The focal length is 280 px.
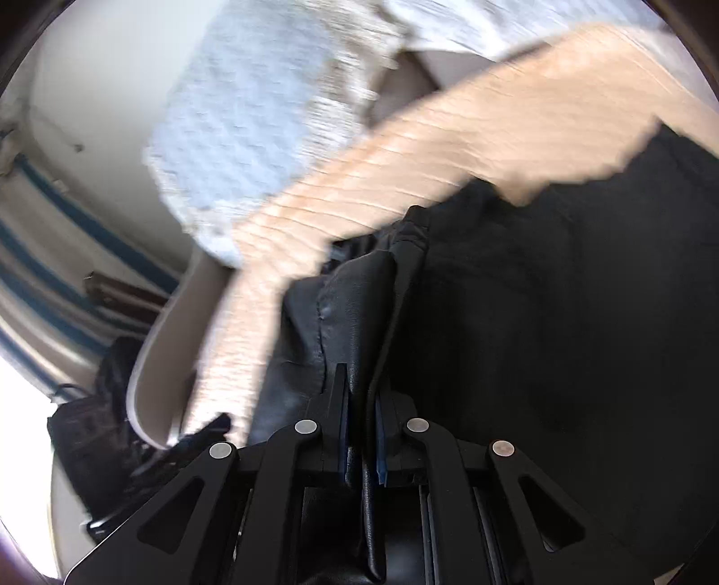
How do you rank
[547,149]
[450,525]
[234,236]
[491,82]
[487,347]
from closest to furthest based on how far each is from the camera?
[450,525], [487,347], [547,149], [491,82], [234,236]

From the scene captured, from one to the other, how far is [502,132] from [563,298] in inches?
10.45

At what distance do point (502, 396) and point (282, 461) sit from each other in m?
0.112

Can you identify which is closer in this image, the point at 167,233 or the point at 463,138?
the point at 463,138

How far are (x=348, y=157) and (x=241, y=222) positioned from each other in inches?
11.42

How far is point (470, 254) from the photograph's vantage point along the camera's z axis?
0.582ft

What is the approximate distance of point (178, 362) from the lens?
0.589m

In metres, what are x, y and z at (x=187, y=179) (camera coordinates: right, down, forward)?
(-0.448, -0.324, 0.583)

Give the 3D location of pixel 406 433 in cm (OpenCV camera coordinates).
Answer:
(1.4, 3.7, 7.2)

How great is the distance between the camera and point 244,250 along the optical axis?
1.943 ft

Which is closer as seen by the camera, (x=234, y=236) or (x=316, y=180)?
(x=316, y=180)

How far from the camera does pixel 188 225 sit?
0.695 metres

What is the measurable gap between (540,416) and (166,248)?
67.68 inches

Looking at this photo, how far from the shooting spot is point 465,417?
12.5cm

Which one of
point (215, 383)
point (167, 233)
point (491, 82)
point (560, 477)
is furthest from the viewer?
point (167, 233)

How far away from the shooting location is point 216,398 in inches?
14.96

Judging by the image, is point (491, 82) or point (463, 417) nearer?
point (463, 417)

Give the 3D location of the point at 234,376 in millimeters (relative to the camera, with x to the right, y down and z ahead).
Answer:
(-183, 112, 376)

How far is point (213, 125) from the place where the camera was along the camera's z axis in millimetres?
458

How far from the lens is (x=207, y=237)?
2.271ft

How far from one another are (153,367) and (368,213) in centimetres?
61.1

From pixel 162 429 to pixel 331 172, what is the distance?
2.287 ft

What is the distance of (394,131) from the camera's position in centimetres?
38.7
